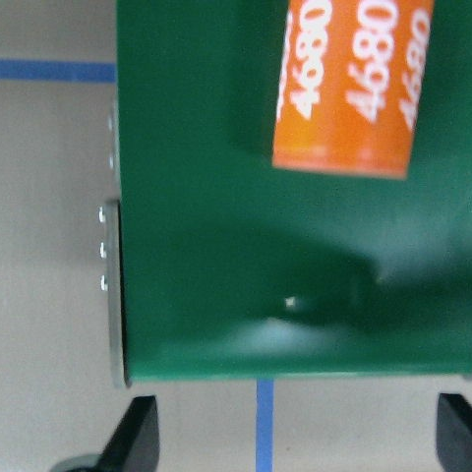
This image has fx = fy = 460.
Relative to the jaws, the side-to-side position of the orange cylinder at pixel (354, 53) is 0.018 m to the right.
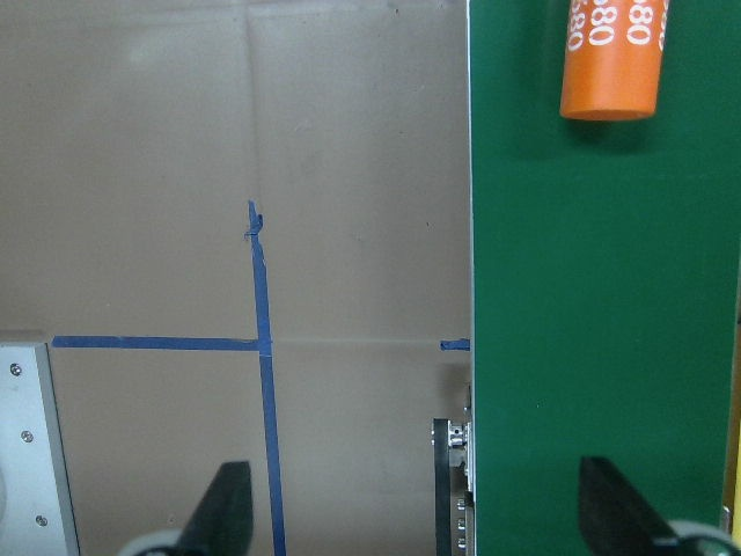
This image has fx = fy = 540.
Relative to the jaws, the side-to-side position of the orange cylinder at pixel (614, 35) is 0.103 m to the right.
